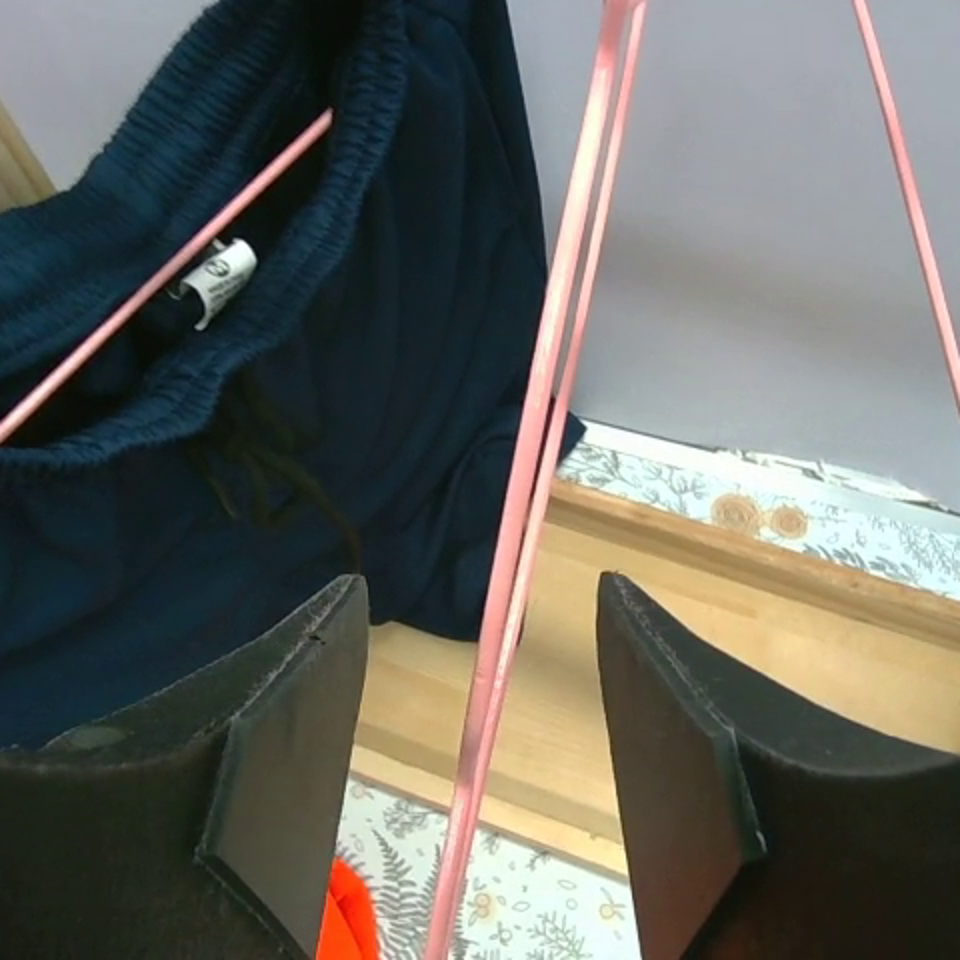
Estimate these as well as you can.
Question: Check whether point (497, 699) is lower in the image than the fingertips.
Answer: Yes.

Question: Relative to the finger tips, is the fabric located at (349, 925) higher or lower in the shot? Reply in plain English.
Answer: In the shot, the fabric located at (349, 925) appears lower than the finger tips.

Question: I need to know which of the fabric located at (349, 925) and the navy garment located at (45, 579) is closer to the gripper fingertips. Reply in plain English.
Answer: For the fabric located at (349, 925) versus the navy garment, the item nearer the tool tip is the navy garment.

